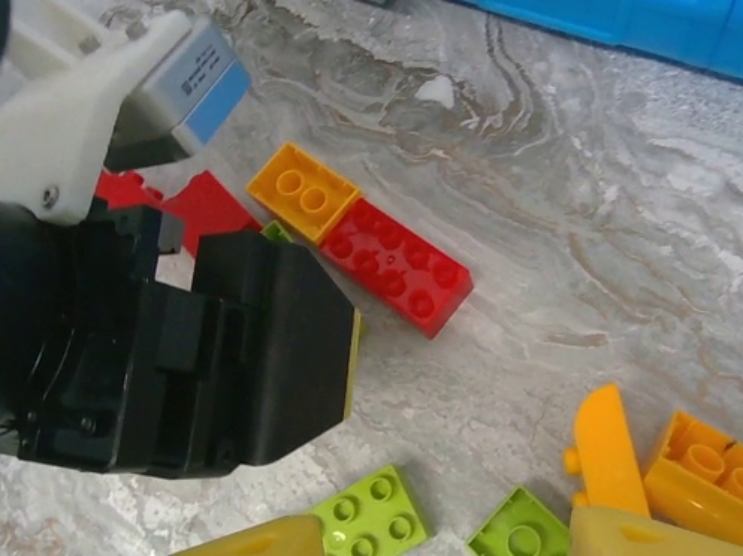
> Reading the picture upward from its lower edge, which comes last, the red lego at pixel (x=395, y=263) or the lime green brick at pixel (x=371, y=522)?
the red lego
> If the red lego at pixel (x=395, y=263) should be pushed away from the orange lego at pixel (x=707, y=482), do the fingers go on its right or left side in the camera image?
right
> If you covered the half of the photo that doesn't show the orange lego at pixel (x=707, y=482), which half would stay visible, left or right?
right
